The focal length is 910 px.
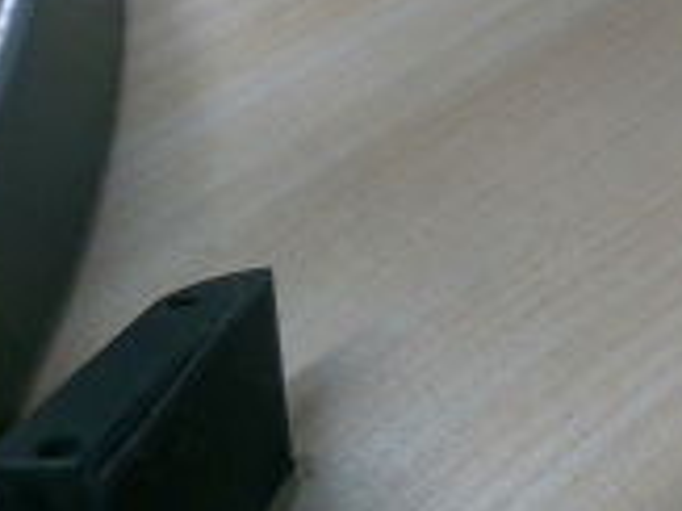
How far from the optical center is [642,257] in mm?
114

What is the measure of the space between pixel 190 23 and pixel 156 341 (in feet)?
0.249

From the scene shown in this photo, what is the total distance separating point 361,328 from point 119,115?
4.8 centimetres

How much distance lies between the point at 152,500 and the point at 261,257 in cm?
5.5

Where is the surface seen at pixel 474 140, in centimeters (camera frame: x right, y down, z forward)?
(1.9, -1.6, 12.7)

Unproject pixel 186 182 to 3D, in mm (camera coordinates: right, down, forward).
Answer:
(-20, -10, 130)

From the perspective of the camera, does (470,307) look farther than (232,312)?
Yes

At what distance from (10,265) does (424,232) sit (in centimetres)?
4.8

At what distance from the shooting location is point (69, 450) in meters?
0.068

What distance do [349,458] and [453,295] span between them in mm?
24

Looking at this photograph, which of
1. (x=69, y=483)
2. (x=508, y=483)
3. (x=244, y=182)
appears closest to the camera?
(x=69, y=483)

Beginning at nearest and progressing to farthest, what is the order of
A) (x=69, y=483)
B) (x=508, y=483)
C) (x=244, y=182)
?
(x=69, y=483) → (x=508, y=483) → (x=244, y=182)

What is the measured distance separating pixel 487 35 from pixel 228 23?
0.039m

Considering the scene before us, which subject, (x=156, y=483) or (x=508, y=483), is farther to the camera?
(x=508, y=483)

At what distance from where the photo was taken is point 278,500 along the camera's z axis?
10.7cm

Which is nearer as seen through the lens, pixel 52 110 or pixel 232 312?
pixel 232 312

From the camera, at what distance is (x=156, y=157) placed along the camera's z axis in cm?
13.2

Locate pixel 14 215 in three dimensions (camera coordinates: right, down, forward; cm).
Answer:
(-3.6, -0.5, 11.4)

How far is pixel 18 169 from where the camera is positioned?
4.51 inches

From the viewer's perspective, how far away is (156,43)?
0.142 m

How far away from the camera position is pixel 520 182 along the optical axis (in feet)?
0.402

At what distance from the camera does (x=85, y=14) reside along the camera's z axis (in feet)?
0.431

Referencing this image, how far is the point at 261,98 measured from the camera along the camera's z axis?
13.5 centimetres
